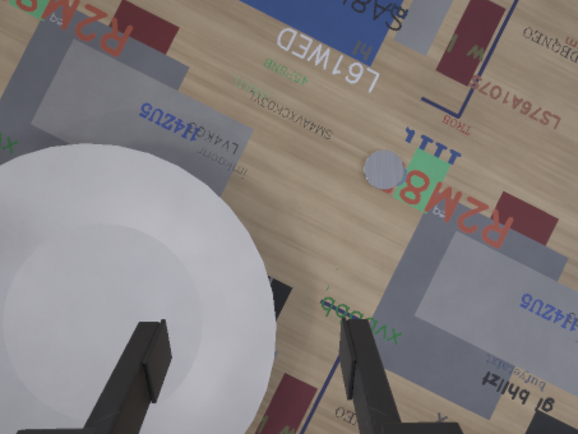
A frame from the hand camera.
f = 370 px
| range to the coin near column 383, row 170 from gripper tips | 14 cm. |
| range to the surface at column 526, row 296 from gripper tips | 19 cm. |
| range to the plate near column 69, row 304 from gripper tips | 15 cm. |
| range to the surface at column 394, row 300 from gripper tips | 13 cm. |
